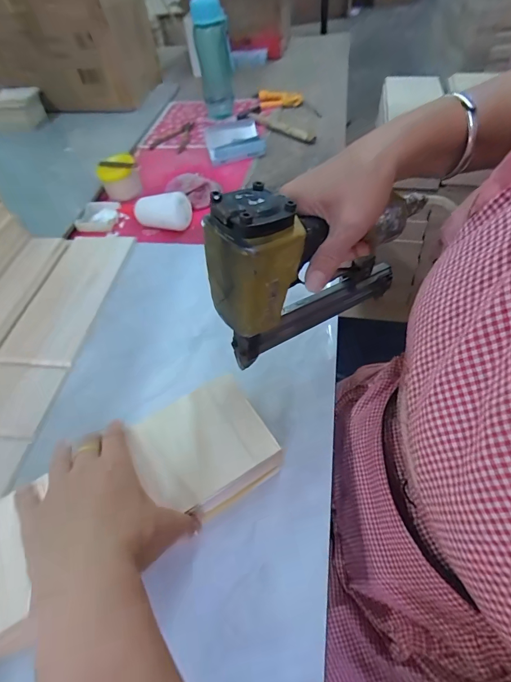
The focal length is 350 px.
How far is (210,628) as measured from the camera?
288mm

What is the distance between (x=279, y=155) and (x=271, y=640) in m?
0.842

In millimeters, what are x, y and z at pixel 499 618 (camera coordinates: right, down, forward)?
(108, 123, 157)

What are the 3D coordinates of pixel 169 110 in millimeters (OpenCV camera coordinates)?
(-249, -667, 1023)

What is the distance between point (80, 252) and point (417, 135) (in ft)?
1.788

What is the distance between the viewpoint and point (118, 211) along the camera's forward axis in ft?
2.318

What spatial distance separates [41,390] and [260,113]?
863mm

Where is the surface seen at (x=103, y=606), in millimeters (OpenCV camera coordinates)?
(-74, 130, 171)

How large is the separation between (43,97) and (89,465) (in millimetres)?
1208

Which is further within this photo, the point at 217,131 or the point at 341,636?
the point at 217,131

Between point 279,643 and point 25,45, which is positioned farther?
point 25,45

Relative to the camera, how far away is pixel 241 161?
78.5 centimetres

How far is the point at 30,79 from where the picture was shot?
1.019 metres

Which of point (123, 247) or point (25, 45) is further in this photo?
point (25, 45)

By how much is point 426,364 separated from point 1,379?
1.661 feet

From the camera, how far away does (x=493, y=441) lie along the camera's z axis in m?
0.152

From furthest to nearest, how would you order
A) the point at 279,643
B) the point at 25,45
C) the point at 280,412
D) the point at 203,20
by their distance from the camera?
the point at 25,45 > the point at 203,20 > the point at 280,412 > the point at 279,643

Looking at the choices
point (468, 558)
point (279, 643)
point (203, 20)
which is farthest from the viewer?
point (203, 20)

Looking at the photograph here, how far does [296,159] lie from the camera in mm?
793

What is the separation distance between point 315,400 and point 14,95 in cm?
119.0

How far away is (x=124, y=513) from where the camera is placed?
226 millimetres

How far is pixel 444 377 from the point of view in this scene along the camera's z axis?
7.38 inches

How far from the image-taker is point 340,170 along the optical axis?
274 mm
